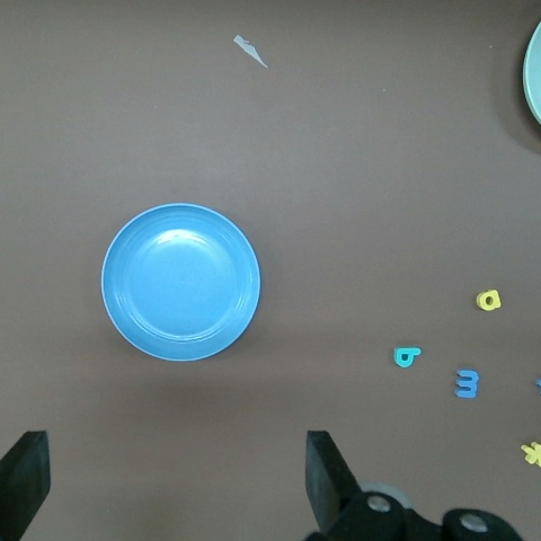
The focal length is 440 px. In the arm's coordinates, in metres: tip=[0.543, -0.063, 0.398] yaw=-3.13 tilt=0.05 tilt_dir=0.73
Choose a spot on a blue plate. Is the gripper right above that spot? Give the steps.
Blue plate: pixel (180, 283)
Going straight down, the gripper lands at: (209, 286)
Offset right in the image: about -0.037 m
Offset up in the image: about 0.004 m
Image right, in the arm's axes = (cos(yaw), sin(yaw)) = (cos(-3.13), sin(-3.13)) = (-1.000, -0.012)
Image up, in the arm's axes = (-sin(yaw), cos(yaw)) = (0.012, -1.000)
Move = offset right * image right + offset up * image up = -0.037 * (-1.000, -0.012) + 0.004 * (0.012, -1.000) = (0.037, -0.004) m
New position = tip + move = (0.543, -0.063) + (0.037, -0.004) = (0.580, -0.067) m
Distance to move = sqrt(0.037^2 + (-0.004)^2) = 0.037 m
Lined up (within 0.02 m)? 0.037 >= 0.02, so no
